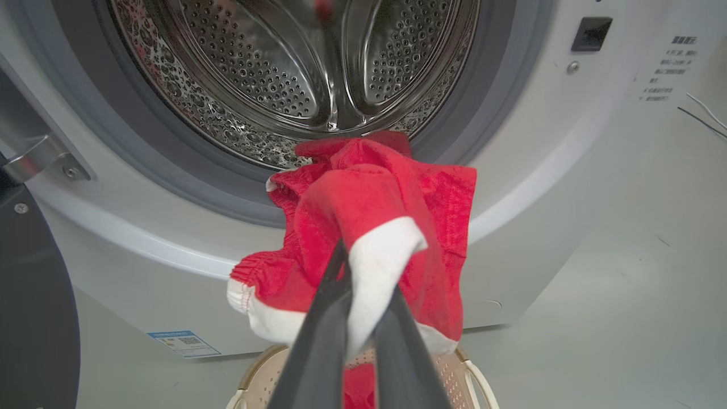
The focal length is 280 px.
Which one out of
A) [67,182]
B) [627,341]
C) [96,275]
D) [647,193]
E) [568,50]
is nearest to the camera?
[568,50]

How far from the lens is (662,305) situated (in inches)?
19.61

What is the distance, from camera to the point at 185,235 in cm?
27.0

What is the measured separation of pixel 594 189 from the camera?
0.253m

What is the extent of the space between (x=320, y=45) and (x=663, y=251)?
847 millimetres

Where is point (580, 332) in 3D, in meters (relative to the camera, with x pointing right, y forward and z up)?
(0.388, 0.475, -0.225)

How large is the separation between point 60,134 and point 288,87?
36.9 centimetres

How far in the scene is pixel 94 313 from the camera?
1.737 feet

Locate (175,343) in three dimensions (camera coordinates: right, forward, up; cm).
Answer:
(-27.2, 40.0, -20.4)

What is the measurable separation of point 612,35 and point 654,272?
25.24 inches

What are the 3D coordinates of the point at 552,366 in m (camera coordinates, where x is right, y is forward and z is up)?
(0.313, 0.440, -0.263)

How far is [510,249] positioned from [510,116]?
0.537 feet

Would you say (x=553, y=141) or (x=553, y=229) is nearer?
(x=553, y=141)

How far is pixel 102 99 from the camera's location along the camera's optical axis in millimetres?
175

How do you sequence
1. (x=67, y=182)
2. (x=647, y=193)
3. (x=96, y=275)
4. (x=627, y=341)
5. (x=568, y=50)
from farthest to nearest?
1. (x=647, y=193)
2. (x=627, y=341)
3. (x=96, y=275)
4. (x=67, y=182)
5. (x=568, y=50)

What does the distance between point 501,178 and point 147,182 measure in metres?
0.308

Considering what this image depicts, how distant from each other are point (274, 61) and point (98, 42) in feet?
1.073

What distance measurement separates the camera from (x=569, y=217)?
0.920ft

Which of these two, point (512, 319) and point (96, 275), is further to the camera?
point (512, 319)

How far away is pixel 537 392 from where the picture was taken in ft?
1.360

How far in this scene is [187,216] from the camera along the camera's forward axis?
25.5 cm

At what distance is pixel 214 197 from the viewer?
244 millimetres

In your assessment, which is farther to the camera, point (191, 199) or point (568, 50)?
point (191, 199)
